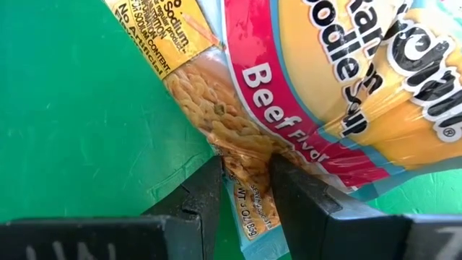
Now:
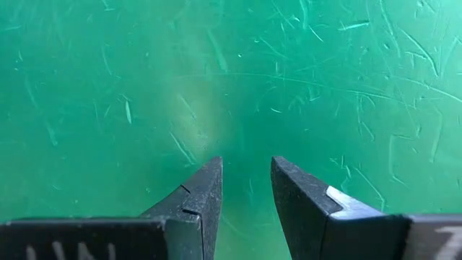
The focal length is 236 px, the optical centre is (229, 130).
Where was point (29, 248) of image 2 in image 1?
on the gripper
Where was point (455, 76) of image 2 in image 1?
out of view
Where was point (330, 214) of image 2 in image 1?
on the gripper
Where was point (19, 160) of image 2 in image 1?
out of view
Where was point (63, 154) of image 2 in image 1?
out of view
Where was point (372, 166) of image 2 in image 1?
out of view
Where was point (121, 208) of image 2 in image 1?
out of view
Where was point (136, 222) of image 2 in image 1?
on the gripper
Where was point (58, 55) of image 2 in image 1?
out of view
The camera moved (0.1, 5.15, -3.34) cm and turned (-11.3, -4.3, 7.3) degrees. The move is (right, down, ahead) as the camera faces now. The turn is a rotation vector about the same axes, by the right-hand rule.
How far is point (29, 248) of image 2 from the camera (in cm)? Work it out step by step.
Match in image 1: it moves with the camera, so can't triangulate
Estimated depth ≈ 3.5 cm
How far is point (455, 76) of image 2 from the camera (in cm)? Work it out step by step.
Match in image 1: out of view, so can't triangulate
Estimated depth ≈ 11.5 cm
